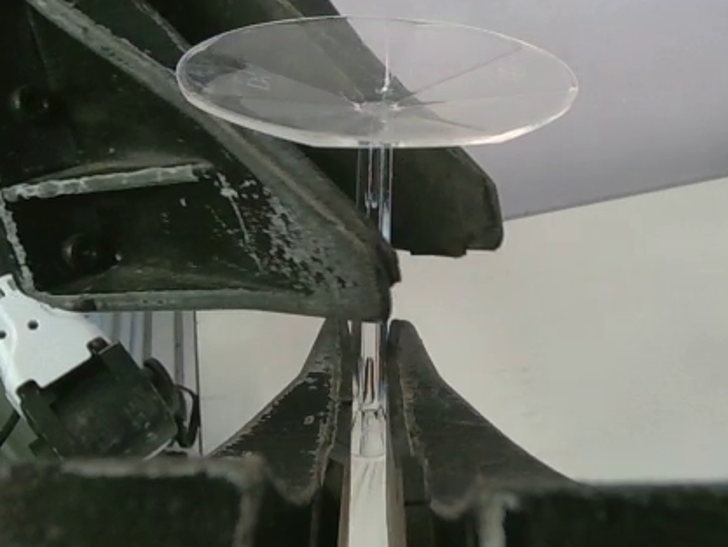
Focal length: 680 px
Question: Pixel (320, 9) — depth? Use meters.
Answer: 0.138 meters from the camera.

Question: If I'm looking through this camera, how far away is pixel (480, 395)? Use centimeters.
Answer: Its depth is about 57.2 centimeters.

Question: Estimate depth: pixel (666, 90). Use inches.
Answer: 29.8 inches or so.

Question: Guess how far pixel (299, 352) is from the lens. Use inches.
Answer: It's 24.8 inches away.

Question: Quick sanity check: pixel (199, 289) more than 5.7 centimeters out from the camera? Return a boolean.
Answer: True

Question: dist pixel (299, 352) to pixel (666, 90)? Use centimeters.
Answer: Roughly 50.5 centimeters.

